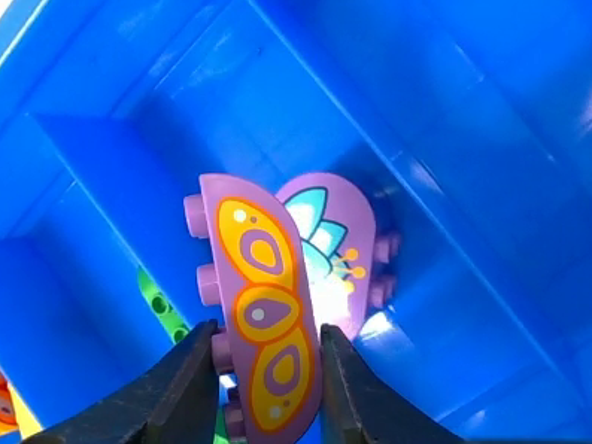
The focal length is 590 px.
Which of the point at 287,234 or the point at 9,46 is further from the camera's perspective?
the point at 9,46

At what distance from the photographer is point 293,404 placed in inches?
5.19

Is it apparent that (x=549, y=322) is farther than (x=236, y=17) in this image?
No

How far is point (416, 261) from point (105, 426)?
15.6 centimetres

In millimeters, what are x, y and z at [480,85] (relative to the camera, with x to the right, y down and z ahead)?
(64, -47, 206)

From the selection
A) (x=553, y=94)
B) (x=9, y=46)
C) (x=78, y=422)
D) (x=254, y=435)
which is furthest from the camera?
(x=553, y=94)

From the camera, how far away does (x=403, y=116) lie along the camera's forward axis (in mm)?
215

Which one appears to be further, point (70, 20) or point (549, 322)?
point (549, 322)

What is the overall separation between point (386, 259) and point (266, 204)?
7.3 cm

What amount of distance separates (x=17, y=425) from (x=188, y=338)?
182 mm

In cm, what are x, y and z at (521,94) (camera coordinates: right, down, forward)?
(7.6, -4.3, 20.2)

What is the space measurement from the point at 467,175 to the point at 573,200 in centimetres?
3.6

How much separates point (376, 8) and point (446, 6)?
0.081 feet

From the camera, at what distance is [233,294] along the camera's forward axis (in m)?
0.13

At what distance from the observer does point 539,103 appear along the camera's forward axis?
0.20 metres

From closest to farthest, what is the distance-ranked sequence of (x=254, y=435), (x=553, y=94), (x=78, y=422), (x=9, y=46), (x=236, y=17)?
(x=78, y=422)
(x=254, y=435)
(x=9, y=46)
(x=553, y=94)
(x=236, y=17)

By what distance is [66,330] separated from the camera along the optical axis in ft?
0.84

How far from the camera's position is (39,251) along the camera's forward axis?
275 millimetres

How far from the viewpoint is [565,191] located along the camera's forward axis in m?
0.20

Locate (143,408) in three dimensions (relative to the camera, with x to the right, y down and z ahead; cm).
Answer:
(-2.3, 2.9, 8.8)

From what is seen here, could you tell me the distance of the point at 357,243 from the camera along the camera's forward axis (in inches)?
7.66

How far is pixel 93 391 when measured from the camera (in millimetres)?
245

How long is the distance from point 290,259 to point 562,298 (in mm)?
116
